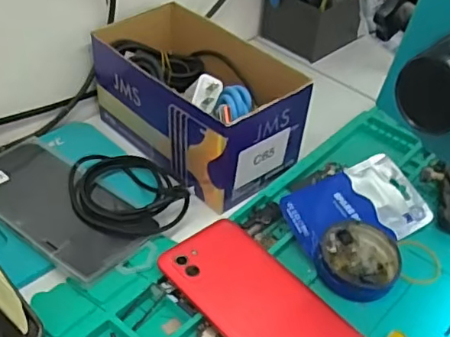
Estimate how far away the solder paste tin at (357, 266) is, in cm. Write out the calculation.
Endpoints: (313, 260), (401, 260)
True size ≈ 6.8 cm
Size in the image = 401 − 313 = 88 px
Focal length ≈ 550 px
Distance = focal length × true size ÷ size in the image = 550 × 6.8 ÷ 88 = 42.5 cm
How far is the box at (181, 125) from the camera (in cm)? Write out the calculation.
Endpoints: (107, 25), (286, 170)
True size ≈ 20.7 cm
Size in the image = √((286 − 107)² + (170 − 25)²) = 230 px
Distance = focal length × true size ÷ size in the image = 550 × 20.7 ÷ 230 = 49.5 cm
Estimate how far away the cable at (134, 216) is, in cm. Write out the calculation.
Endpoints: (69, 195), (190, 195)
True size ≈ 9.9 cm
Size in the image = 190 − 69 = 121 px
Distance = focal length × true size ÷ size in the image = 550 × 9.9 ÷ 121 = 45.0 cm
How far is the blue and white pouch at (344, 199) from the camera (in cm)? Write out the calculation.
Endpoints: (296, 238), (413, 185)
True size ≈ 10.6 cm
Size in the image = √((413 − 296)² + (238 − 185)²) = 128 px
Distance = focal length × true size ÷ size in the image = 550 × 10.6 ÷ 128 = 45.5 cm
